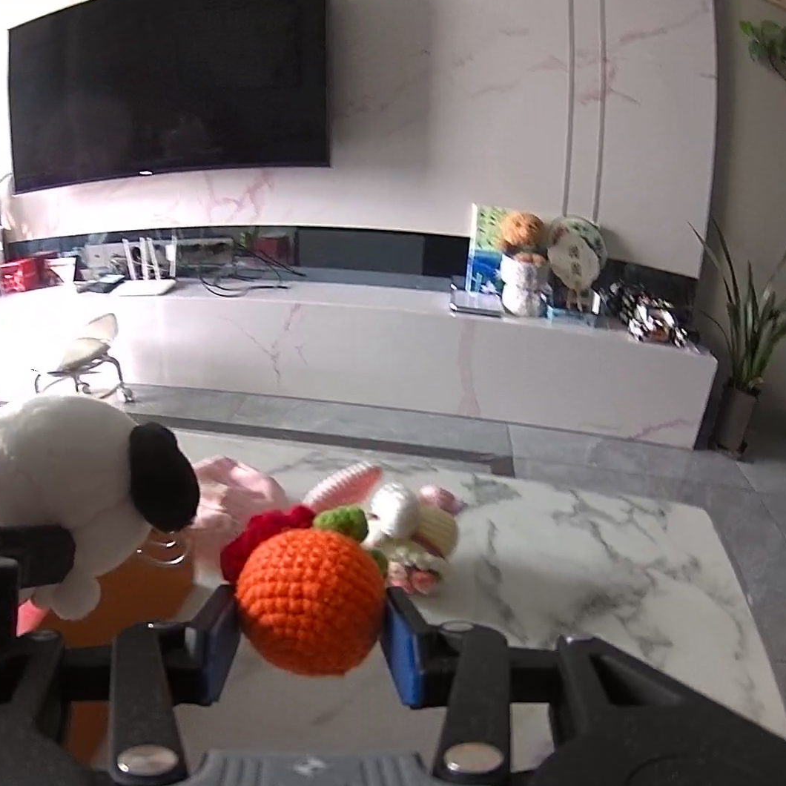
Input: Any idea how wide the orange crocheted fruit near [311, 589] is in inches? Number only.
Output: 1.4
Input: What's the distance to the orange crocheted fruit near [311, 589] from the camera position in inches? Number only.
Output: 4.9
